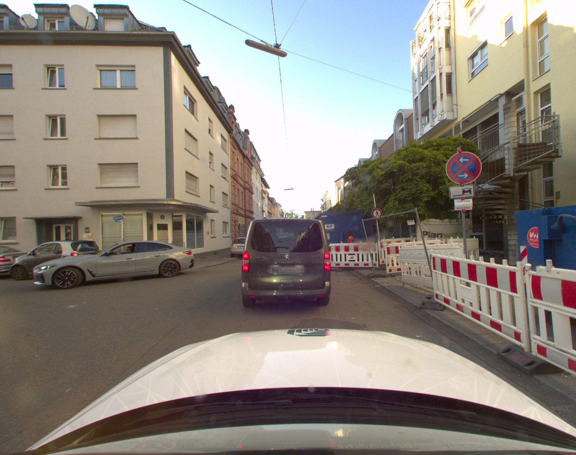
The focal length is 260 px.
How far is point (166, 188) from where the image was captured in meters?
14.9

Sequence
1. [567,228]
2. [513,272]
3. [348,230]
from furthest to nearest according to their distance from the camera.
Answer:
[348,230], [567,228], [513,272]

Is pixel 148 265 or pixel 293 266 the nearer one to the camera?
pixel 293 266

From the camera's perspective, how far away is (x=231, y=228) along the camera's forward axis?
26958 millimetres

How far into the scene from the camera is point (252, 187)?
41716 mm

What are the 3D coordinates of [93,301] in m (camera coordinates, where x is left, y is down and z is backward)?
(4.86, 1.84, -6.75)

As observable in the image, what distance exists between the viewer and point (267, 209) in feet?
199

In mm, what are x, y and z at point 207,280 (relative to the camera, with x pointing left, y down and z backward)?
(2722, 1785, -8935)

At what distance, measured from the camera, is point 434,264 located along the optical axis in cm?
469

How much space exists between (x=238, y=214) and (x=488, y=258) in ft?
91.1

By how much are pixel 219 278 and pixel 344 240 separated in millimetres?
6075

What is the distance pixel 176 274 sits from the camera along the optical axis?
33.6 ft

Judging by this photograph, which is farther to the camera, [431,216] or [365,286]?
[431,216]

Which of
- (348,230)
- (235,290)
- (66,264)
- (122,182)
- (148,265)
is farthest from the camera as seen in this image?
(122,182)

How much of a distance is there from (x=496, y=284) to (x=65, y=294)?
10260mm

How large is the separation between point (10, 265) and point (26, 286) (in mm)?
3759

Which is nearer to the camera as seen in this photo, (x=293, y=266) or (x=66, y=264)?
(x=293, y=266)

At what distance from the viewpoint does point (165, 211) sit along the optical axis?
16213mm

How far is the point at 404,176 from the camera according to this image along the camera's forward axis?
9.37 metres

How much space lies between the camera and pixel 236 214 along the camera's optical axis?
2896 centimetres

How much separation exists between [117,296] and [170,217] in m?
9.93

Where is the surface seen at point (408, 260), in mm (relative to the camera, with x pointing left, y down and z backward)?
(-3166, 864, -6462)

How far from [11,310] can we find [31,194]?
12.2m
